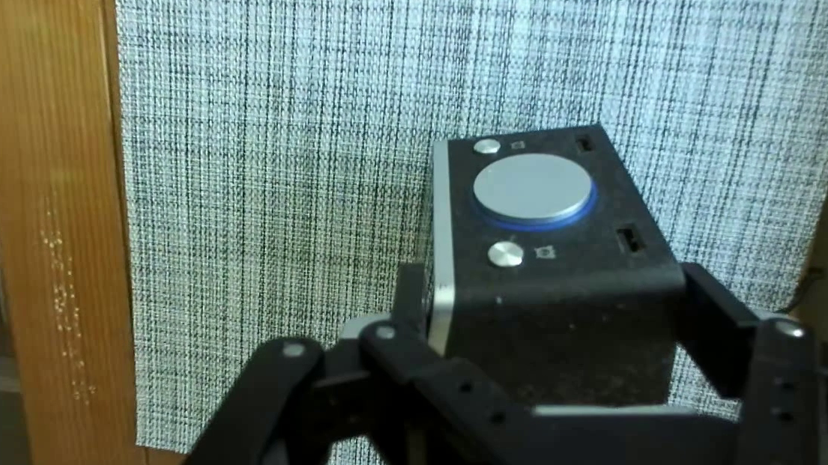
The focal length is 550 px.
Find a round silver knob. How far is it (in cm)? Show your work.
Position in the image: (533, 186)
Opposite edges: (475, 180), (590, 193)
Apparent span = sqrt((590 - 475)^2 + (193 - 180)^2) = 116 px
Real span: about 3.7 cm
Distance from the camera = focal length * real span / apparent span = 550 * 3.7 / 116 = 17.5 cm
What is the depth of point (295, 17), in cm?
25.0
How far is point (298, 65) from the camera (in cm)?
25.5
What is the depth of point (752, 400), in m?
0.09
